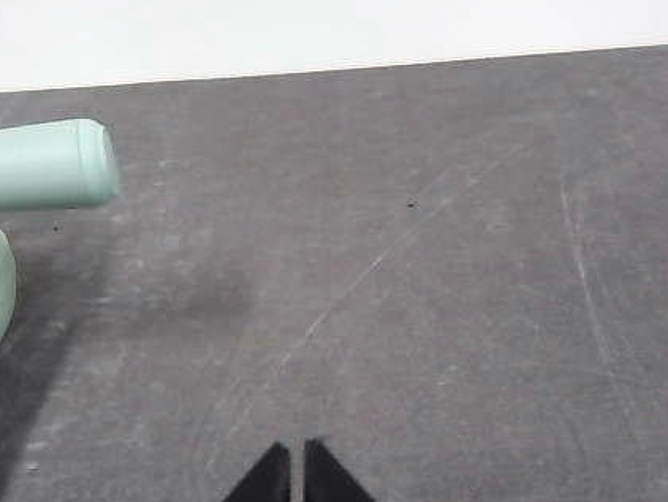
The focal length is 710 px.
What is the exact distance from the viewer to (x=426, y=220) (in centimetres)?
44.4

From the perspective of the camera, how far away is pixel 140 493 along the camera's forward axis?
0.263 m

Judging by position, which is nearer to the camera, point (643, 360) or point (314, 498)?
point (314, 498)

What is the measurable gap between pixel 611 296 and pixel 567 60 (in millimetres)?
408

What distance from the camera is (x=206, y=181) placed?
0.506 metres

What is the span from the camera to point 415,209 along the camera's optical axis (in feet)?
1.501

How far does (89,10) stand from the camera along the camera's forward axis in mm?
682

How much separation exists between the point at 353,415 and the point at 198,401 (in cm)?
6.9

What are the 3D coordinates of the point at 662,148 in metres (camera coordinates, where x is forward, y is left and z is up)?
(0.523, -0.230, 0.071)

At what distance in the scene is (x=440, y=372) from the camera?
0.320 m

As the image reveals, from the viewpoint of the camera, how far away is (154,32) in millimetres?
694

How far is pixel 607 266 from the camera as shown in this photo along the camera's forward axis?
391mm

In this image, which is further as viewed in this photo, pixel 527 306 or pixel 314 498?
pixel 527 306

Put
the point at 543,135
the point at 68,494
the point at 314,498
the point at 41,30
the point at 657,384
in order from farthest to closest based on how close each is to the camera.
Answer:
the point at 41,30
the point at 543,135
the point at 657,384
the point at 68,494
the point at 314,498

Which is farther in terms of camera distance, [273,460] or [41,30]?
[41,30]

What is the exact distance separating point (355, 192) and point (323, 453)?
14.78 inches

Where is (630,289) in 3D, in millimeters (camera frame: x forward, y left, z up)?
(373, -150, -20)

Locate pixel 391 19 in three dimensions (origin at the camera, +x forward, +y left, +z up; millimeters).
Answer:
(704, -54, 220)

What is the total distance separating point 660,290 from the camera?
37.0 centimetres

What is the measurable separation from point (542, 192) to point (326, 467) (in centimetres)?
39.2

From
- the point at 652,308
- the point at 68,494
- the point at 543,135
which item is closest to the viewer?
the point at 68,494

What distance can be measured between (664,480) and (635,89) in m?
0.449

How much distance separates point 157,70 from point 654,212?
48.1cm
